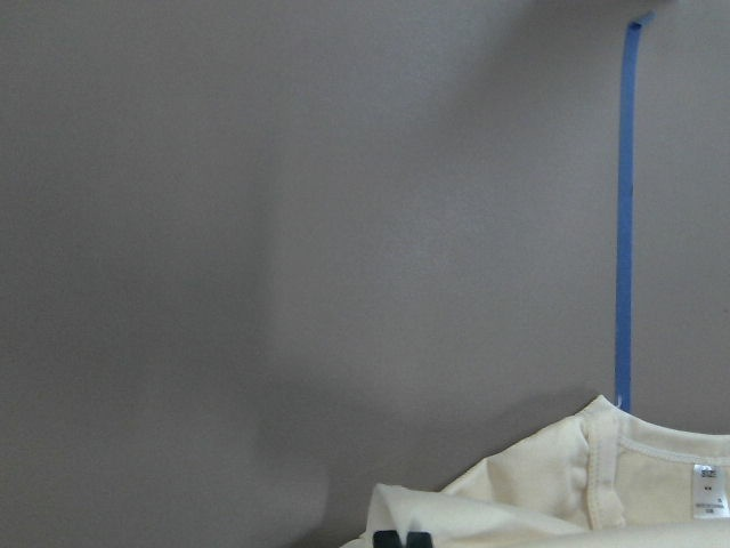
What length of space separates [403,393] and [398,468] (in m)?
0.031

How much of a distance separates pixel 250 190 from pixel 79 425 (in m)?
0.108

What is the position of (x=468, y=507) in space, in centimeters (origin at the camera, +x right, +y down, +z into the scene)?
(3.9, 8.8, 20.3)

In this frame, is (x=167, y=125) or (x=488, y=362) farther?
(x=488, y=362)

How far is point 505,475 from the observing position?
0.737 ft

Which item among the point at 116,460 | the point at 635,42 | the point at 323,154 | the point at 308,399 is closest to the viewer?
the point at 116,460

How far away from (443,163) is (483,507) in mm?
151

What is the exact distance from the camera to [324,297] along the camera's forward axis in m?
0.222

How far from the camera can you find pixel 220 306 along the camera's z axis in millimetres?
208

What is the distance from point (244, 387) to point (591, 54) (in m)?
0.258

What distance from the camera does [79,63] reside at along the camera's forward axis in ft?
0.674

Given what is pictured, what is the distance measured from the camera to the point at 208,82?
0.726ft

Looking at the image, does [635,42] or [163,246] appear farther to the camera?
[635,42]

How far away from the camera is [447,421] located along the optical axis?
231mm

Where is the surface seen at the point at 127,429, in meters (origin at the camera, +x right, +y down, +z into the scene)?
(-0.085, 0.054, 0.189)

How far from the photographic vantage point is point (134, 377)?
19.3cm

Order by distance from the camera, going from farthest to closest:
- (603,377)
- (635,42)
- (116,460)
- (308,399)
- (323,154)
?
(635,42)
(603,377)
(323,154)
(308,399)
(116,460)

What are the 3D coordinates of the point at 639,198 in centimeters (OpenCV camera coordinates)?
(15.0, -4.3, 29.1)

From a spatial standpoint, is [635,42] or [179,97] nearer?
[179,97]

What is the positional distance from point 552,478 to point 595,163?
16.4 centimetres

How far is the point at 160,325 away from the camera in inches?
7.83

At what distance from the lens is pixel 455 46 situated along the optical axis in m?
0.267

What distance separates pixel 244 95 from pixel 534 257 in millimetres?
154
